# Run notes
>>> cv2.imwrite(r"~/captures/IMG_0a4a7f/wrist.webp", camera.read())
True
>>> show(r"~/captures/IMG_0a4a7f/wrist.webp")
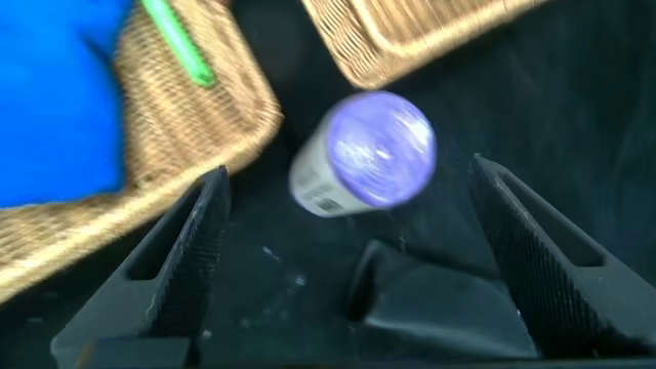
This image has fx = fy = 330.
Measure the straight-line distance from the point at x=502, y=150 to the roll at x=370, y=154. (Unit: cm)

Approx. 23.9 centimeters.

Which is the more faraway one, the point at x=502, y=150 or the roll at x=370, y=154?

The point at x=502, y=150.

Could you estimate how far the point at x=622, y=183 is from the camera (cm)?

Approx. 39.3 centimeters.

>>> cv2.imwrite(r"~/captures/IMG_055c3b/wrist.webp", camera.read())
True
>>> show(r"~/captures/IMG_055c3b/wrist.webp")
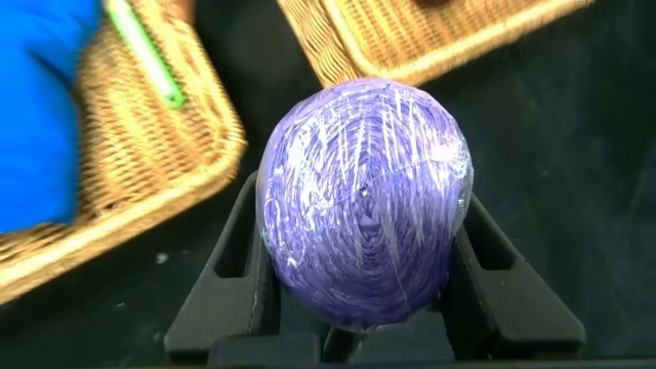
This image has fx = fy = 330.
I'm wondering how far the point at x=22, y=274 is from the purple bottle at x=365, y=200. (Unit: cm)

Approx. 17.6 centimeters.

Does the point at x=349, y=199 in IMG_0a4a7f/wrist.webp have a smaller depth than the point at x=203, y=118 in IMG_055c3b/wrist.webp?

Yes.

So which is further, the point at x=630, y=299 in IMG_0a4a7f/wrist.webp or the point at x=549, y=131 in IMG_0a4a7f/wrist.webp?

The point at x=549, y=131 in IMG_0a4a7f/wrist.webp.

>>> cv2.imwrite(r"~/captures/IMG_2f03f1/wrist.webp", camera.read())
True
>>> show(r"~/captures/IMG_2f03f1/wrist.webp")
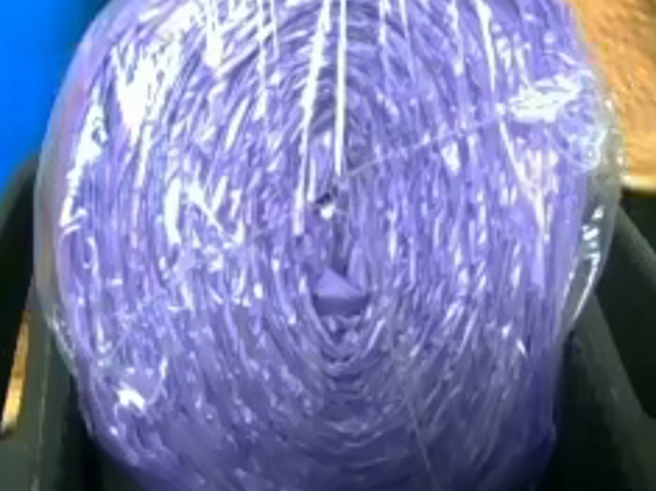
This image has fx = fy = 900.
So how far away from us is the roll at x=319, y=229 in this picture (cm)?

Approx. 7.9 centimeters.

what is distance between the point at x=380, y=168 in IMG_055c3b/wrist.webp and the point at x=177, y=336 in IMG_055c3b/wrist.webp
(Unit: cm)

Approx. 5.7 centimeters.

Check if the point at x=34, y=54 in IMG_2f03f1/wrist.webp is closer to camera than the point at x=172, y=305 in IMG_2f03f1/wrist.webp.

No.

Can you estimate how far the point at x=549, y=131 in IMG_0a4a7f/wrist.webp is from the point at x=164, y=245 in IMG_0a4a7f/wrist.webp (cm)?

Approx. 42.1 centimeters.

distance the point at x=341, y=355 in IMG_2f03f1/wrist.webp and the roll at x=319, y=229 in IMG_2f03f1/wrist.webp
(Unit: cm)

Approx. 1.1 centimeters.

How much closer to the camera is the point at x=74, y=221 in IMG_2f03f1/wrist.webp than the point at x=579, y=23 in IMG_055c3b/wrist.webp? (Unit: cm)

30.6 centimeters.

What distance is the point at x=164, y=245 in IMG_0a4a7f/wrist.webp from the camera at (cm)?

Approx. 8.8 centimeters.

